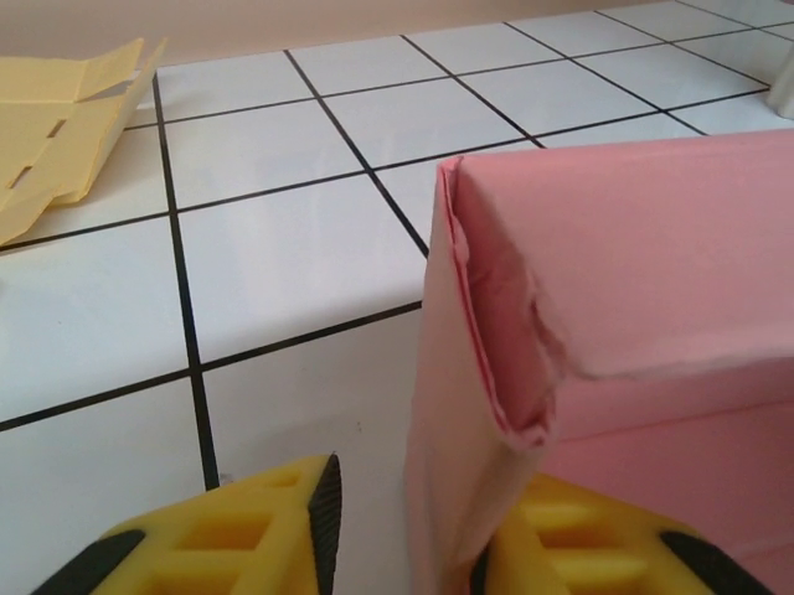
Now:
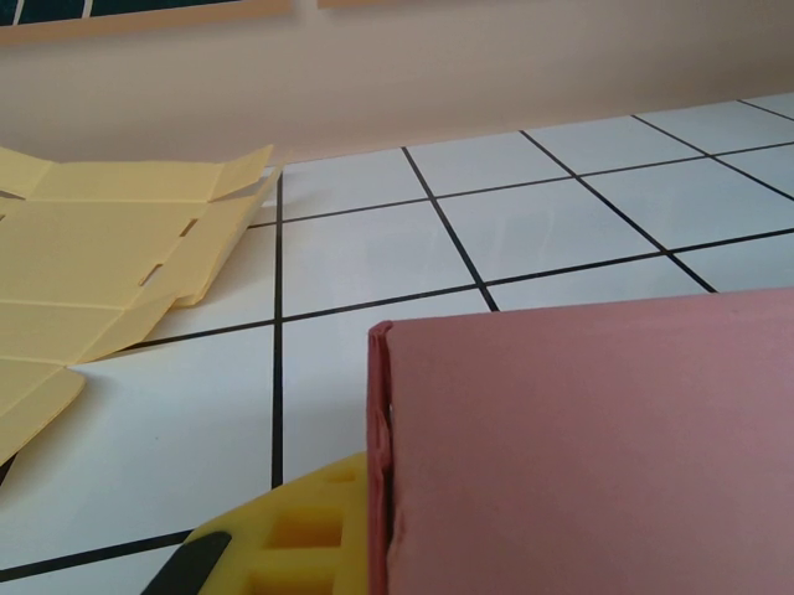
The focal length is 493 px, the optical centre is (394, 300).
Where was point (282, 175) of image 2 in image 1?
[156, 77]
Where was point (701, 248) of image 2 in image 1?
[558, 134]
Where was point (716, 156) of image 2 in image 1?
[573, 58]
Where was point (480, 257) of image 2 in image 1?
[367, 147]
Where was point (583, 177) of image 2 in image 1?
[460, 77]
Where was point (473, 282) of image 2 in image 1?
[362, 168]
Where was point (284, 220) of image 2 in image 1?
[165, 120]
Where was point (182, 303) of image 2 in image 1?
[63, 200]
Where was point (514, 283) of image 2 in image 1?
[399, 167]
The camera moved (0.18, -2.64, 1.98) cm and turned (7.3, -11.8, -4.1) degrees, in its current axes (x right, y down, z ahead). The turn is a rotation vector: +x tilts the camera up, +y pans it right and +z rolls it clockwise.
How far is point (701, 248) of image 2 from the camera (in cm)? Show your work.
Match in image 1: (558, 134)
Lens distortion: small
Corrected for the turn = (558, 134) rotated by (-7.3, 11.8, 4.1) degrees = (683, 205)
Shift in y = 205 - 248 = -43 px
Pixels from centre = 205 - 300 = -95 px
Depth = (focal length * move down - pixels from centre * move ahead) / shift = (493 * (-2.64) - (-95) * 1.98) / (-43) = (-1301.52 - (-188.1)) / (-43) = -1113.42 / (-43) = 25.9 cm
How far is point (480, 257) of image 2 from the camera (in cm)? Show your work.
Match in image 1: (367, 147)
Lens distortion: small
Corrected for the turn = (367, 147) rotated by (-7.3, 11.8, 4.1) degrees = (477, 214)
Shift in y = 214 - 257 = -43 px
Pixels from centre = 214 - 300 = -86 px
Depth = (focal length * move down - pixels from centre * move ahead) / shift = (493 * (-2.64) - (-86) * 1.98) / (-43) = (-1301.52 - (-170.28)) / (-43) = -1131.24 / (-43) = 26.3 cm
